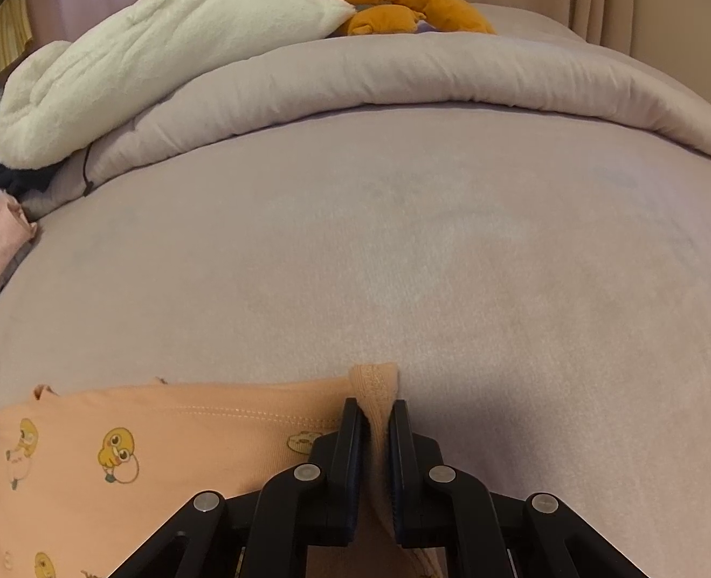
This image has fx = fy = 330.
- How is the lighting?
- The scene is lit by soft, warm and fairly dim indoor light.
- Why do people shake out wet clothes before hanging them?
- Shaking them out loosens wrinkles and helps them dry more evenly.
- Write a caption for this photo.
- A black gripper holds the edge of a peach cloth printed with little yellow chicks above a bed.
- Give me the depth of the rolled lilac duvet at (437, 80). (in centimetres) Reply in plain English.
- Looks like 27.0 centimetres.
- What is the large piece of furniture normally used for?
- Sleeping
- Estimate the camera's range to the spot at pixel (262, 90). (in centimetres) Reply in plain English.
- Roughly 28.6 centimetres.
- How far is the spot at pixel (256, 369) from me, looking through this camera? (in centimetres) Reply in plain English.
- The spot at pixel (256, 369) sits about 13.2 centimetres away.
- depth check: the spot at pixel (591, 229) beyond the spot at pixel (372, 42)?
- no
